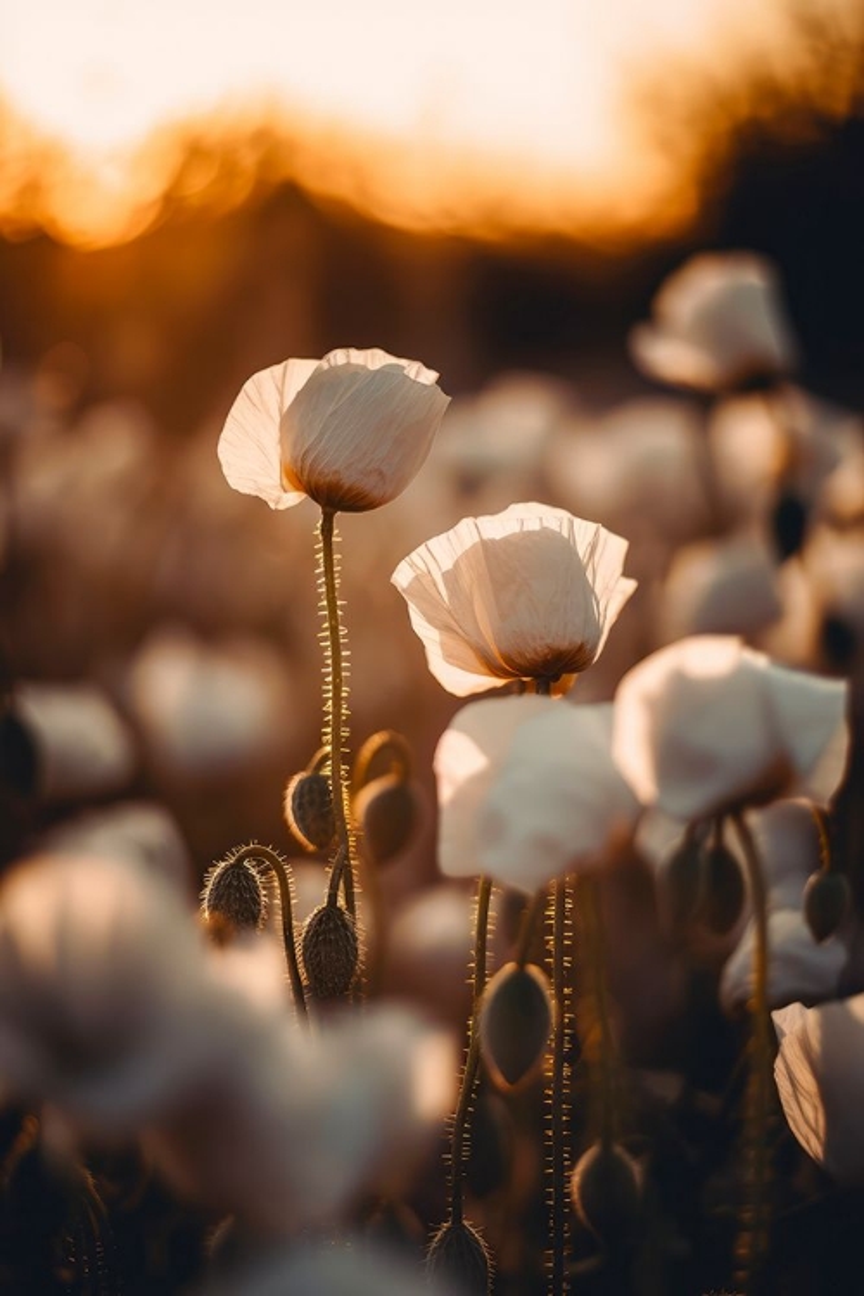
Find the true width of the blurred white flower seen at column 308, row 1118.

The span of the blurred white flower seen at column 308, row 1118 from edge to edge is 0.045m.

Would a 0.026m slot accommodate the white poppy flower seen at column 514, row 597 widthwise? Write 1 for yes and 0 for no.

0

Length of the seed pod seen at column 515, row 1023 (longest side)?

Along its longest axis, the seed pod seen at column 515, row 1023 measures 0.025m.

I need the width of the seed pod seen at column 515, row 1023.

Side to side, the width of the seed pod seen at column 515, row 1023 is about 0.014m.

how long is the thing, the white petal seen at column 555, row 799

The estimated length of the white petal seen at column 555, row 799 is 0.036m.

